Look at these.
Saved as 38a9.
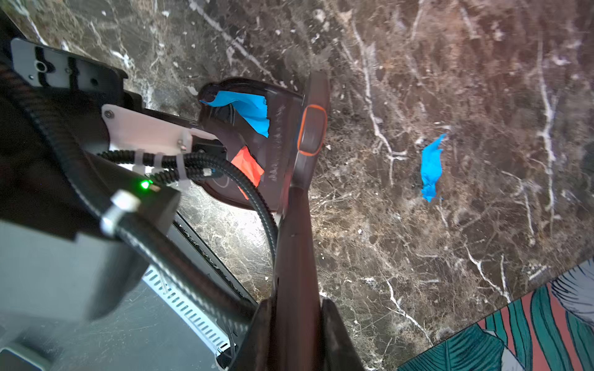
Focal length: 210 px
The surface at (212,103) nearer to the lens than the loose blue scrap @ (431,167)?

yep

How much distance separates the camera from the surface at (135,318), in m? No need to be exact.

~0.38 meters

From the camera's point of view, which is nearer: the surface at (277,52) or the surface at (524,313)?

the surface at (277,52)

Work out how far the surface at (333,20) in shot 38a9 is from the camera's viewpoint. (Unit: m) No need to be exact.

~0.28 meters

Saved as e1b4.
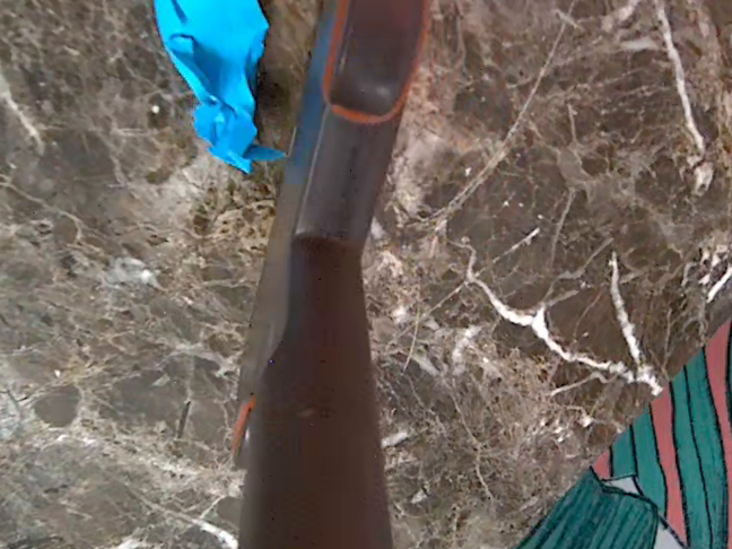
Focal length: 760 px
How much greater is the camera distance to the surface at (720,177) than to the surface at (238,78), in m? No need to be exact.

~0.15 meters

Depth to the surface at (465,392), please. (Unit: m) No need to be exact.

~0.37 meters

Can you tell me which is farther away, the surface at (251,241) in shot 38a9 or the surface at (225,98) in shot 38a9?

the surface at (251,241) in shot 38a9

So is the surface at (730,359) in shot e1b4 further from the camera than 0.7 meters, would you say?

nope

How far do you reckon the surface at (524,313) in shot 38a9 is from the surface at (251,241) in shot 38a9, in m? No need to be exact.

~0.61 meters

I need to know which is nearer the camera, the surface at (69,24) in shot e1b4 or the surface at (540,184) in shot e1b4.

the surface at (69,24) in shot e1b4

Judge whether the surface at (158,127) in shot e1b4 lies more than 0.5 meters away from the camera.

nope

